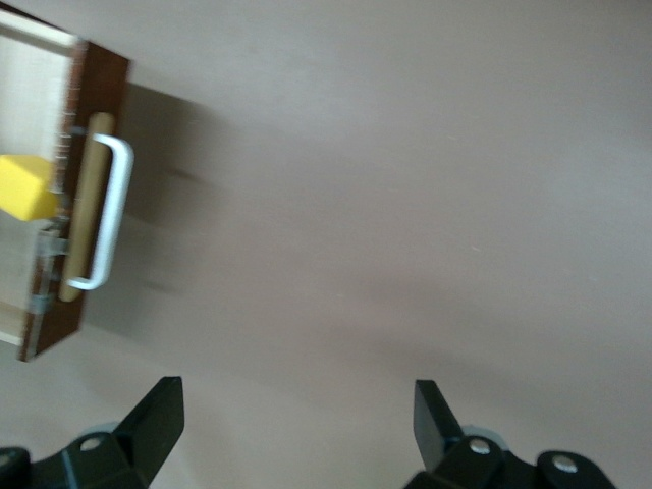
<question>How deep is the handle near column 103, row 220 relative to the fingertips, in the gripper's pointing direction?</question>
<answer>Around 248 millimetres.</answer>
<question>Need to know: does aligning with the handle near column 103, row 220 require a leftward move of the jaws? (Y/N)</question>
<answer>Y.</answer>
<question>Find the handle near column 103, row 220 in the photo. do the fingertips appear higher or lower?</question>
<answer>Lower.</answer>
